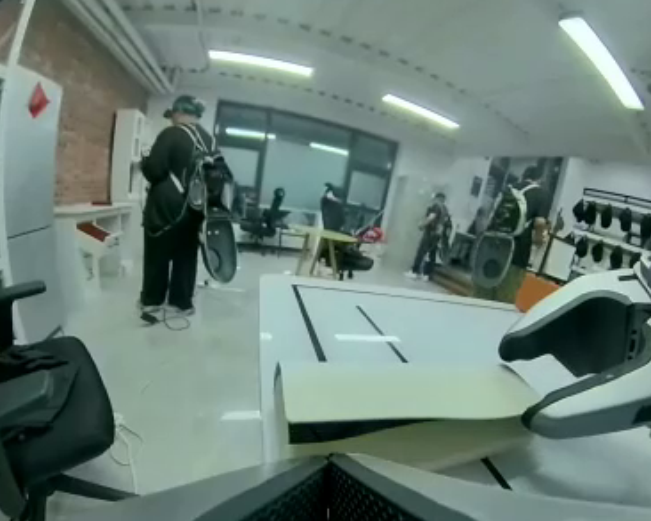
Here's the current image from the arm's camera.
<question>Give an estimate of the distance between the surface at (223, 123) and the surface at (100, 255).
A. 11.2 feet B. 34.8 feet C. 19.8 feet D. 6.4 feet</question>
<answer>A. 11.2 feet</answer>
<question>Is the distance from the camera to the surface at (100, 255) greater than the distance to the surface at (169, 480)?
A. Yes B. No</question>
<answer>A. Yes</answer>
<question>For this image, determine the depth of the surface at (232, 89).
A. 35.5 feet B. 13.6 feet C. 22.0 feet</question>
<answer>B. 13.6 feet</answer>
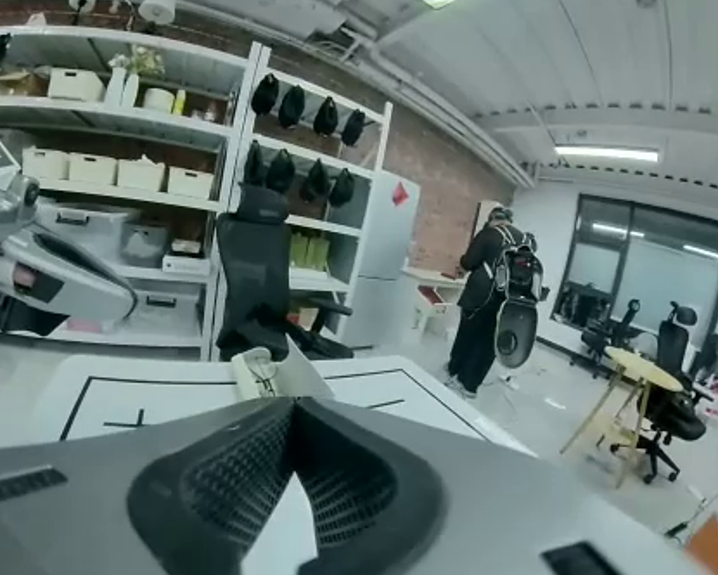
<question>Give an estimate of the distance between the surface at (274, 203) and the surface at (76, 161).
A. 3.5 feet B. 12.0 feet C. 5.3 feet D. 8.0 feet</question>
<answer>A. 3.5 feet</answer>
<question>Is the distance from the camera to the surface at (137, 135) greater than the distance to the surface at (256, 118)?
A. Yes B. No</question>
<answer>B. No</answer>
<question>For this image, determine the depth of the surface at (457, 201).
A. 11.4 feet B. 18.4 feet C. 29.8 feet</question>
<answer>A. 11.4 feet</answer>
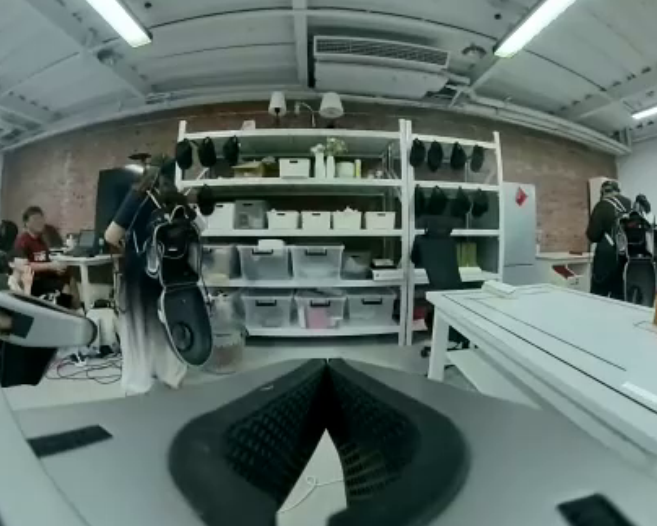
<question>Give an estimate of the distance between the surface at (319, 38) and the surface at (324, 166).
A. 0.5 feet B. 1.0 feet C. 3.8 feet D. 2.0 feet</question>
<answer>C. 3.8 feet</answer>
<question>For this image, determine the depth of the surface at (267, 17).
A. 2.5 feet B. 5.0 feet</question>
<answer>B. 5.0 feet</answer>
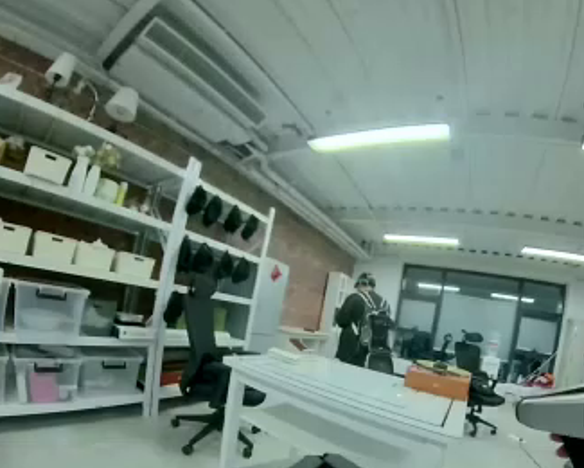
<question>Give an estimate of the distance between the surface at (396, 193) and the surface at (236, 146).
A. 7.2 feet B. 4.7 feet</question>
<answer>A. 7.2 feet</answer>
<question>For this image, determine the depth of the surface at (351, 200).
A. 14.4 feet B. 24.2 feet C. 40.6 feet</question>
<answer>A. 14.4 feet</answer>
